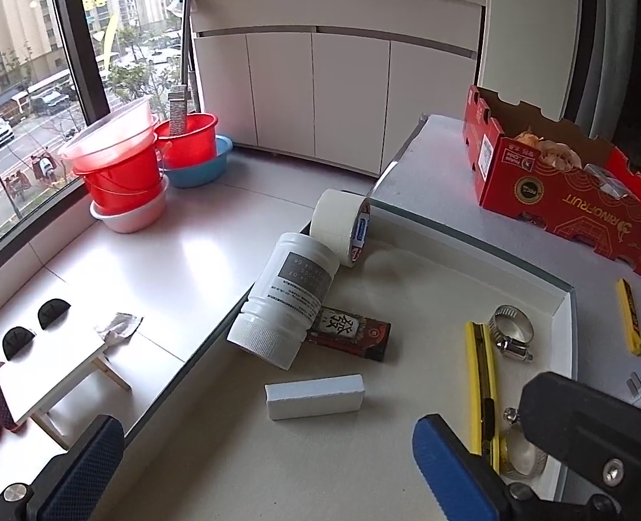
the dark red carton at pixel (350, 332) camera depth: 7.9 in.
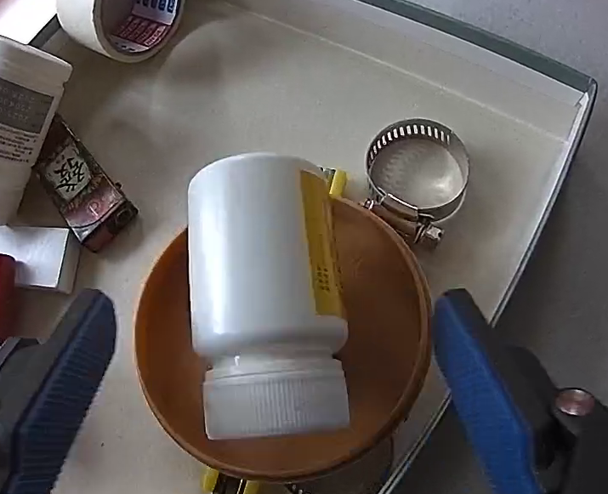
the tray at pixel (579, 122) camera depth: 5.4 in.
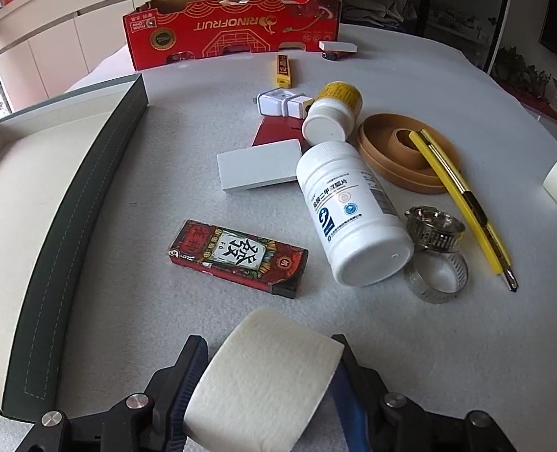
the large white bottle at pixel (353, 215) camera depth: 4.8 in.
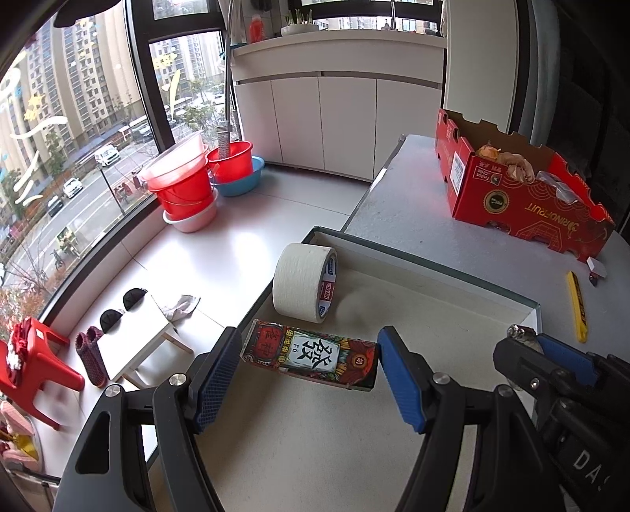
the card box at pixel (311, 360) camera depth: 4.2 in.
